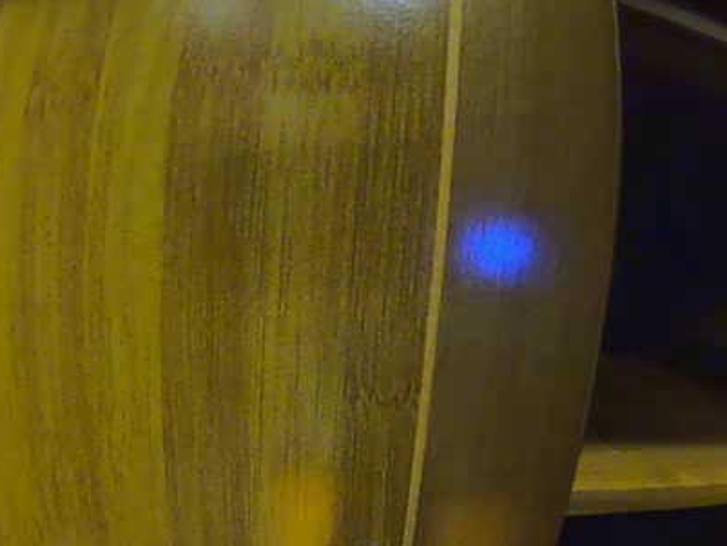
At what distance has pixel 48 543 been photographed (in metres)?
0.122

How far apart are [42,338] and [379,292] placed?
7.7 centimetres

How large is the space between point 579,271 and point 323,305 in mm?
56

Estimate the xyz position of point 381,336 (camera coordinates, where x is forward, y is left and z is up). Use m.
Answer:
(0.123, -0.004, -0.015)

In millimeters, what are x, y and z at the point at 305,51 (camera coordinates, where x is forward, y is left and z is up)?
(117, 12, 55)

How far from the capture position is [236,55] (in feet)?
0.381

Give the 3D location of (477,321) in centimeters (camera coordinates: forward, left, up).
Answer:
(12.1, -2.4, -1.1)

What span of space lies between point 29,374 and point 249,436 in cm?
5.6

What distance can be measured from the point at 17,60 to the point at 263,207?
74 millimetres

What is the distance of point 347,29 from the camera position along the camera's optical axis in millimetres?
117

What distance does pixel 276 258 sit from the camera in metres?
0.121

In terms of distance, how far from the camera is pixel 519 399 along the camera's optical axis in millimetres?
122

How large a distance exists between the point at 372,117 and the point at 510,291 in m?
0.050

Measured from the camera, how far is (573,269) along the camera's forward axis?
0.121 metres

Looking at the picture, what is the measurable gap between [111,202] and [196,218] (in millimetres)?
20

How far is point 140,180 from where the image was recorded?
4.62 inches

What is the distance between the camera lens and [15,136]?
114mm

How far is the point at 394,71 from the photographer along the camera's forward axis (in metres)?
0.119
